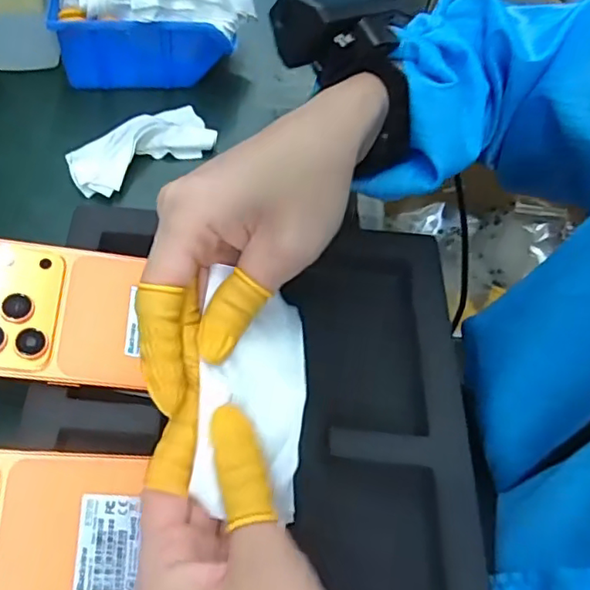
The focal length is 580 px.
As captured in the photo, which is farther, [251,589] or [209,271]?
[209,271]

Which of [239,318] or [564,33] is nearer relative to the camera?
[239,318]

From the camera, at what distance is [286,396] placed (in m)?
0.26

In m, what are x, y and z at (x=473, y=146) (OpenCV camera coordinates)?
(0.085, -0.074, 0.299)

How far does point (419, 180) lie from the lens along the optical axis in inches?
11.82

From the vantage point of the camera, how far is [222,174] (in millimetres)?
229

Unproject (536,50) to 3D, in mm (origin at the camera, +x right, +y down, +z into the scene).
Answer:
(126, -132, 327)

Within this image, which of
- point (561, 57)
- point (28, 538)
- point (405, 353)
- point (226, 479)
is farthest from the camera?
point (405, 353)

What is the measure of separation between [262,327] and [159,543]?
0.10m

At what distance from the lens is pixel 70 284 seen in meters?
0.30

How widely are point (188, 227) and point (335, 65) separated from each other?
0.407ft

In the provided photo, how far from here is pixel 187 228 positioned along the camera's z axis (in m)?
0.22

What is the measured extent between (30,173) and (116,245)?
96 millimetres

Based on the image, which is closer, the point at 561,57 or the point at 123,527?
the point at 123,527

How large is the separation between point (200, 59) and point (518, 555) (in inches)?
13.66

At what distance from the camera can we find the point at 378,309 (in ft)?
1.19

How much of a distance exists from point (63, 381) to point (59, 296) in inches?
1.80

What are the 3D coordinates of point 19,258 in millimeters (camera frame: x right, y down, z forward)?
(-151, -20, 297)

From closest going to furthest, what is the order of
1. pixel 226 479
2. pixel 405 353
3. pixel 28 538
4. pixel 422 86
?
pixel 226 479, pixel 28 538, pixel 422 86, pixel 405 353

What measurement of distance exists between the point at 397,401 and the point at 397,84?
0.17 metres

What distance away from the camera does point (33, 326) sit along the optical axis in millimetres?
285

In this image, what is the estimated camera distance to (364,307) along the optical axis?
1.194 feet

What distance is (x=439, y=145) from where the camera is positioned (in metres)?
0.28
